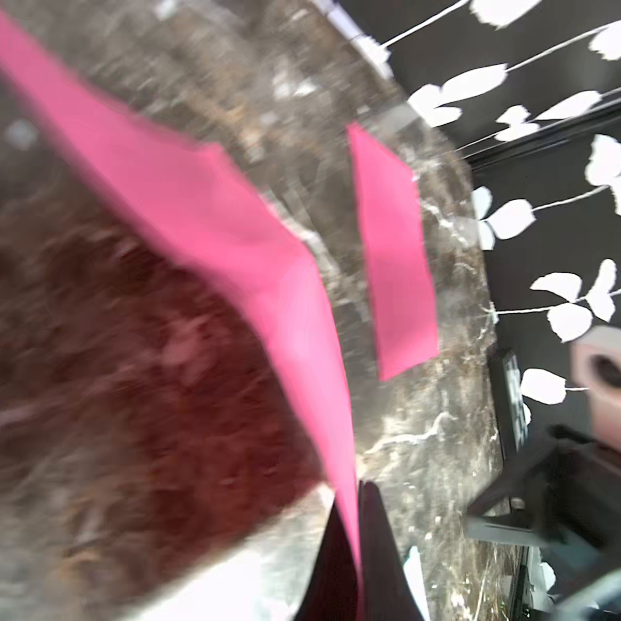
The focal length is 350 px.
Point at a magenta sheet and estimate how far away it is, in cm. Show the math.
Pixel: (388, 212)
Endpoints: (380, 143), (411, 366)
Span in the image = sqrt((411 - 380)**2 + (366 - 143)**2) = 225 px
True span ~ 21.2 cm
Depth = focal length * true span / span in the image = 350 * 21.2 / 225 = 33.0 cm
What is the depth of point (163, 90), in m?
0.155
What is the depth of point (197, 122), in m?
0.168
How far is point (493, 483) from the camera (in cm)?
19.4
